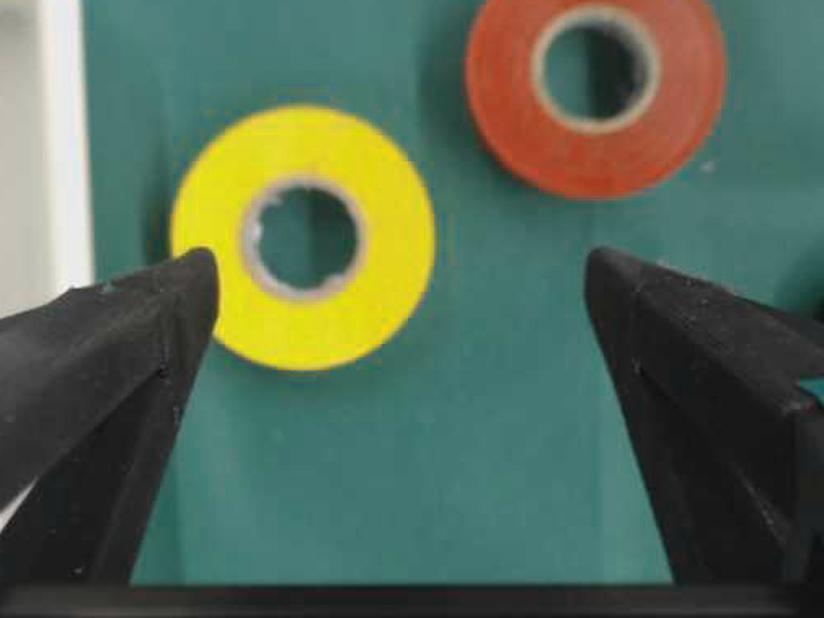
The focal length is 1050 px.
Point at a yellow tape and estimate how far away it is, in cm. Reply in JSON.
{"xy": [279, 149], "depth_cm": 31.2}
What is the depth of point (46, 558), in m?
0.127
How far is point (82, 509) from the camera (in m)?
0.132
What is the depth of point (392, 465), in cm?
32.7
